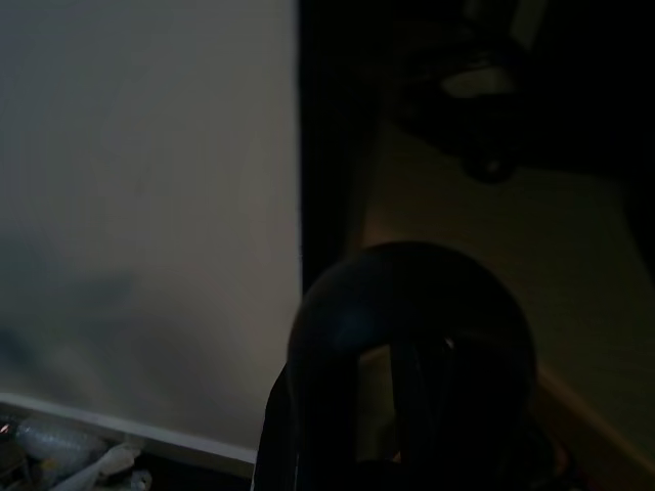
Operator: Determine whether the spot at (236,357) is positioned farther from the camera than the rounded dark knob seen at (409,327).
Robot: yes
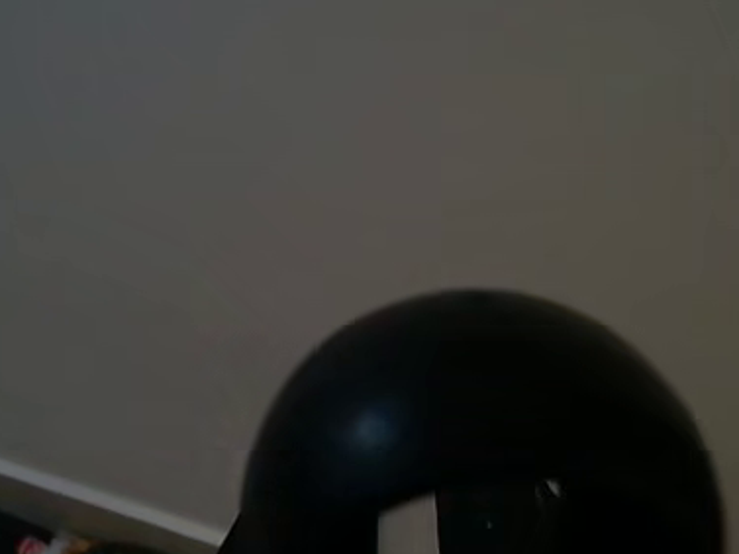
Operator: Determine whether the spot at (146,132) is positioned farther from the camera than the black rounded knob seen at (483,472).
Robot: yes
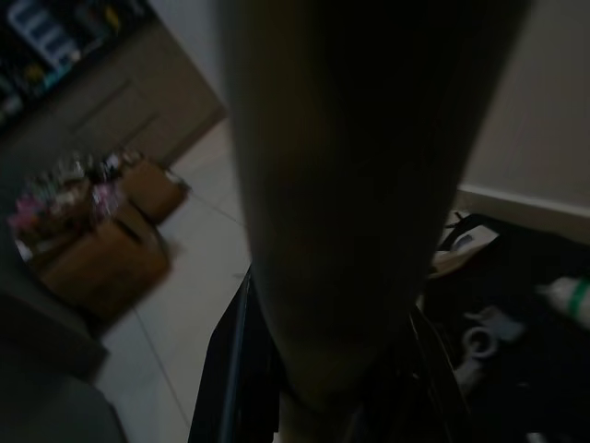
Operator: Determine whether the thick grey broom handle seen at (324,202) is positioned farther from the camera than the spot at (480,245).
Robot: no
